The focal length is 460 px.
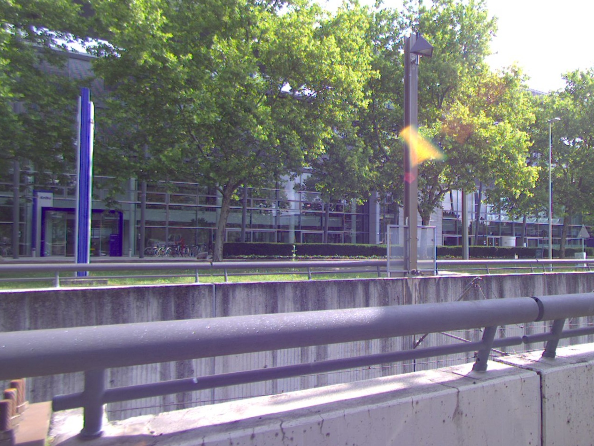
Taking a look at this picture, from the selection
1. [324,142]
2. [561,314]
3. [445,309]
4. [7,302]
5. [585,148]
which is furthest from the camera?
[585,148]

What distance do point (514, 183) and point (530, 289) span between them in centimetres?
1409

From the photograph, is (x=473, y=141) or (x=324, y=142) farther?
(x=473, y=141)

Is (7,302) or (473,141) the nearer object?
(7,302)

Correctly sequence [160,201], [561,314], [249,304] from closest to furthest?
[249,304]
[561,314]
[160,201]

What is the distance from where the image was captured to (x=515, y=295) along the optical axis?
13113mm

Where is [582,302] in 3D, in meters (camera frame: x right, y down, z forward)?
(9.58, 2.58, 14.46)

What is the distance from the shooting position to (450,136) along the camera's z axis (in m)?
23.6

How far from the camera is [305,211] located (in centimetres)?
5603

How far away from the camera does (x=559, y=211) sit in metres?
30.6

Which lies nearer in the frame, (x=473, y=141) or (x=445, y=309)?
(x=445, y=309)

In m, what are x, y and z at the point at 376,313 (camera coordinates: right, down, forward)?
(1.97, 2.13, 11.17)

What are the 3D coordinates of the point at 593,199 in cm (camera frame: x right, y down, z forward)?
(2563, -199, 3725)

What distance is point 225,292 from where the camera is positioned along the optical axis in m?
9.68

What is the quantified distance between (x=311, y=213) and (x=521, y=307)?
143ft

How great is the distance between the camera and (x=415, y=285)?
11.7 m

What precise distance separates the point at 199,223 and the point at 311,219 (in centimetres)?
1591

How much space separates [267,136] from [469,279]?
407 inches

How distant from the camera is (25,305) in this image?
8393mm

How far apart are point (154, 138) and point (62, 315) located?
590 inches

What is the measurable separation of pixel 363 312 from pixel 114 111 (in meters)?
14.2

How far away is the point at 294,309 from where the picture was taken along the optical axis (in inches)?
405

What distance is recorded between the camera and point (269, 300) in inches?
397
